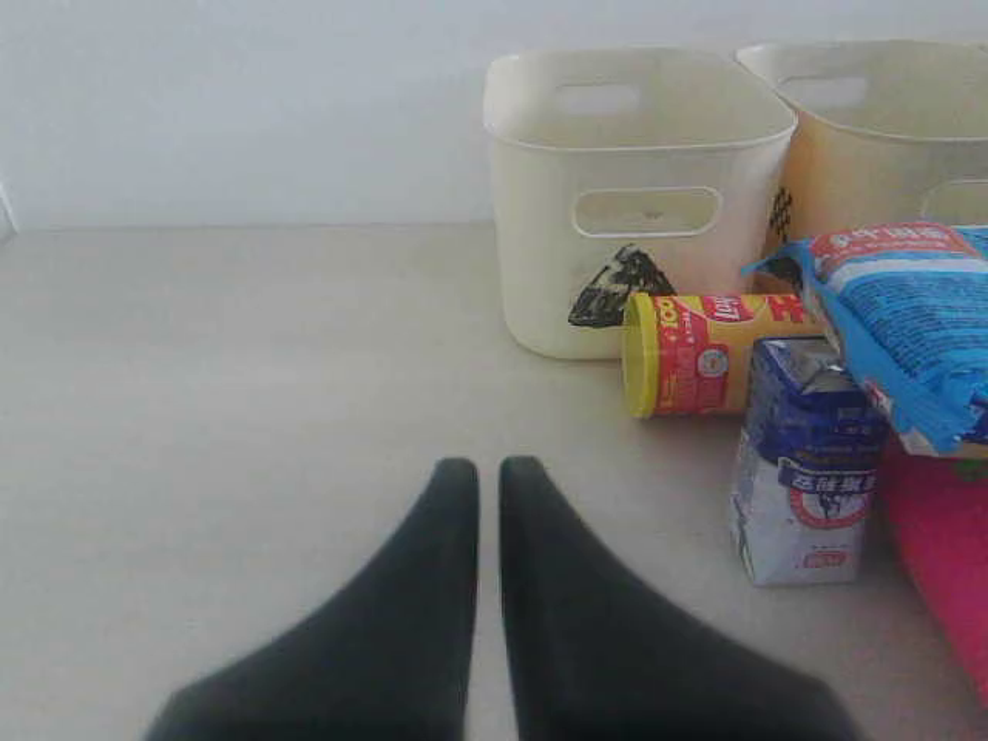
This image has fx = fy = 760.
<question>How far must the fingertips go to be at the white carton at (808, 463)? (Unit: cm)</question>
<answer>around 22.6cm</answer>
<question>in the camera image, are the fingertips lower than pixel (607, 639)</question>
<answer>no</answer>
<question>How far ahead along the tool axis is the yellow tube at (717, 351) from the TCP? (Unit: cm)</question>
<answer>around 27.3cm</answer>
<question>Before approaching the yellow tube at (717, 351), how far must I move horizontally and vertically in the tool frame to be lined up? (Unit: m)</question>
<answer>0.117m to the right, 0.077m down</answer>
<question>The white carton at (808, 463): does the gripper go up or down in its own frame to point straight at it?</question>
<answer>down</answer>
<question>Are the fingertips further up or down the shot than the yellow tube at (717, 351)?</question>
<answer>down</answer>
